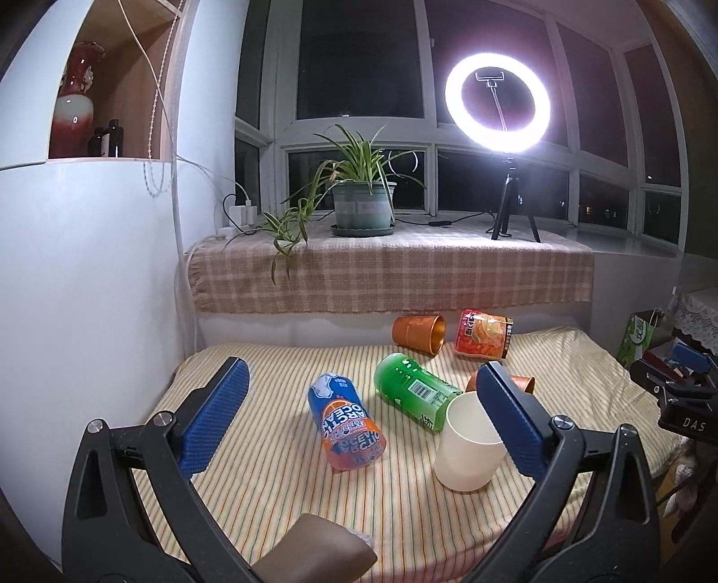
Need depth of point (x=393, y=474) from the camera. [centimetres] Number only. 24.8
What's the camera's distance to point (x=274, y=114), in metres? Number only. 1.008
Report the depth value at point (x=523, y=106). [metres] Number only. 0.460
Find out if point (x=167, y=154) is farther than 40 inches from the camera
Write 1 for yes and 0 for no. 0
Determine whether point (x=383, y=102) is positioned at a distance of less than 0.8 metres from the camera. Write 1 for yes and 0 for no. 0
